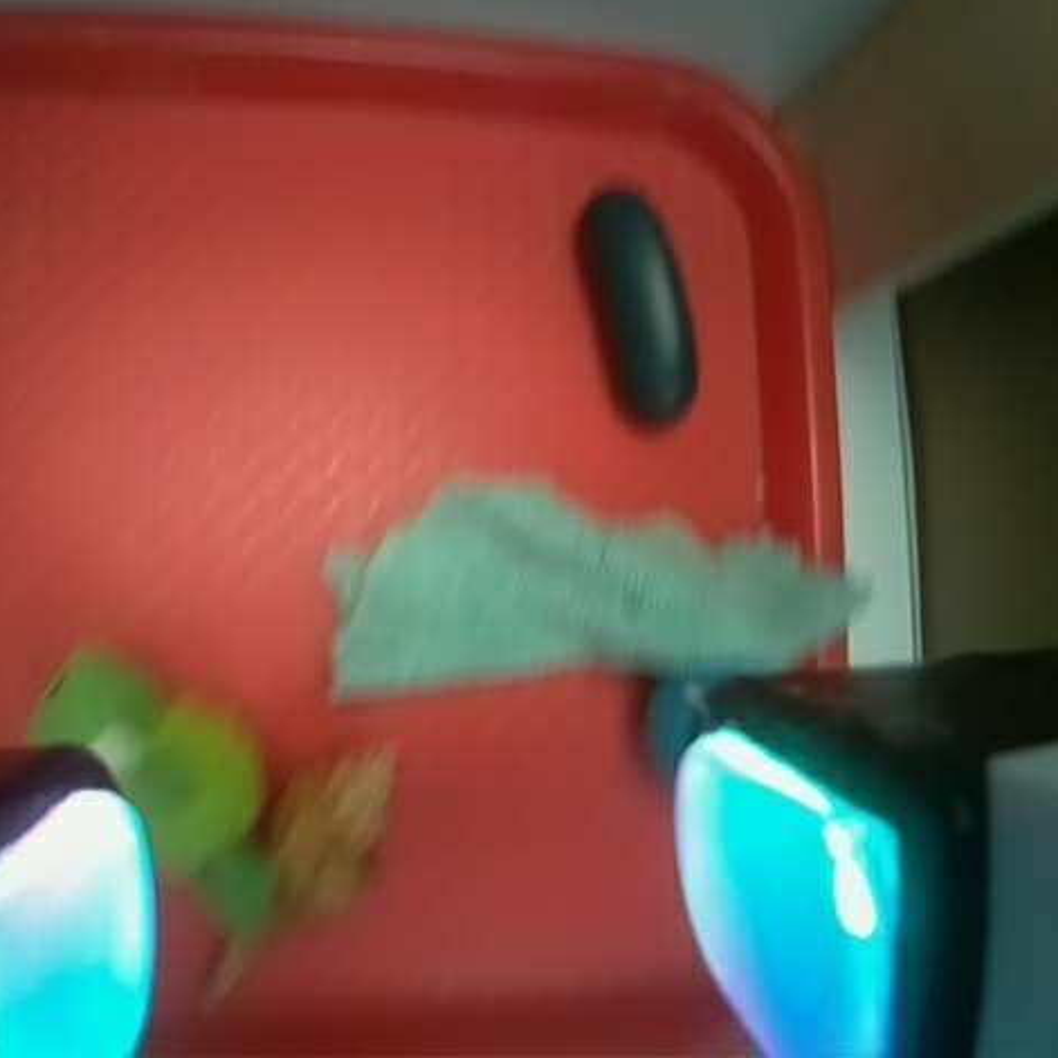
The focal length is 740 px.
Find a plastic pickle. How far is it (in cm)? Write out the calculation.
Location: (636, 302)
Edge pixels: (609, 190), (673, 417)
Size in pixels = √((673 - 609)² + (417 - 190)²) = 236 px
Actual size ≈ 7.2 cm
Depth = focal length · actual size / size in pixels = 740 · 7.2 / 236 = 22.6 cm
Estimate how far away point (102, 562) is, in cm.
20.9
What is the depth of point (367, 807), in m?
0.189
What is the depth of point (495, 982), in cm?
21.1
